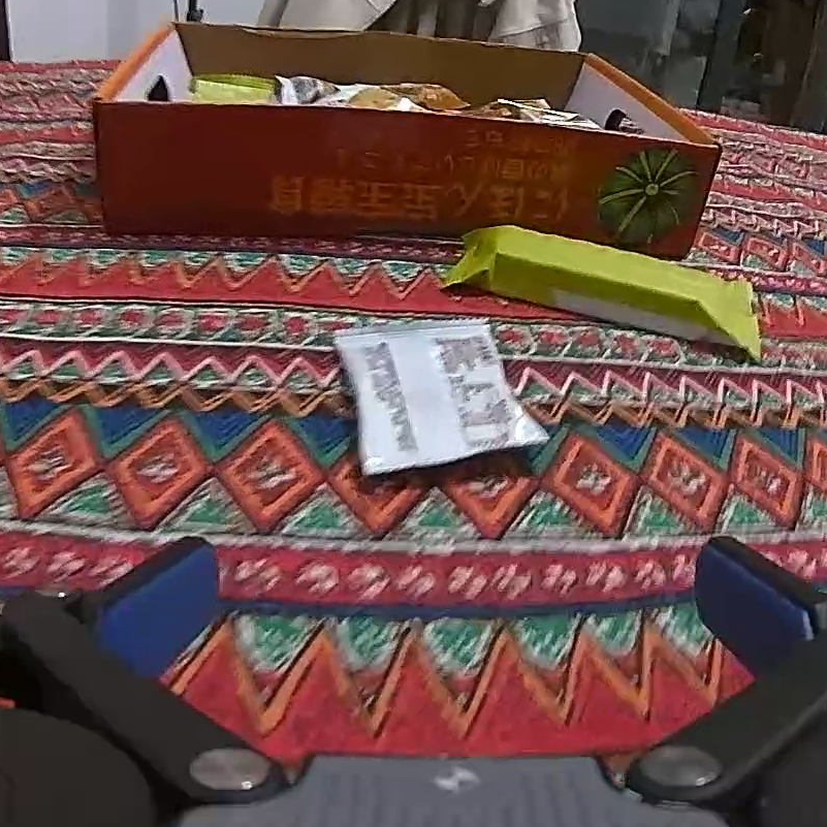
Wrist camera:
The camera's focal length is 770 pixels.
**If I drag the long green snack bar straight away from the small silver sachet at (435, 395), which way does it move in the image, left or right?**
right

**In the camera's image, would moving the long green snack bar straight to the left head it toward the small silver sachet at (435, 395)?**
yes

